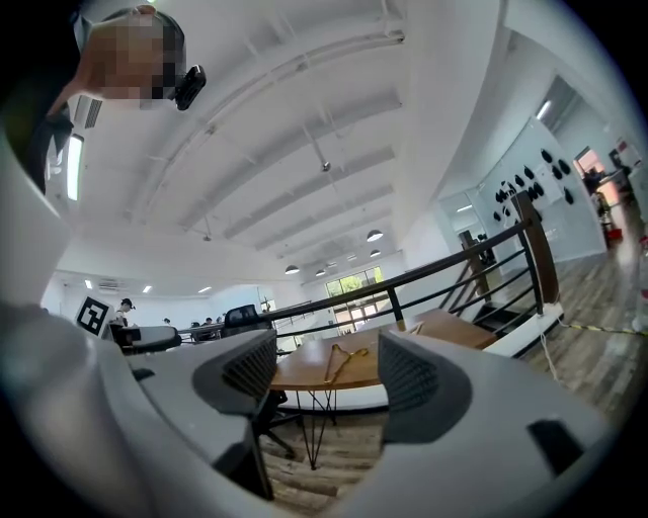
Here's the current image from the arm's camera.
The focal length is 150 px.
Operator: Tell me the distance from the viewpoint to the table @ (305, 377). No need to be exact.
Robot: 53 centimetres
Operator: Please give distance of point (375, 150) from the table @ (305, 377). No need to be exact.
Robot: 411 centimetres
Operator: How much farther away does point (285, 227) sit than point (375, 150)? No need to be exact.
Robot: 208 centimetres
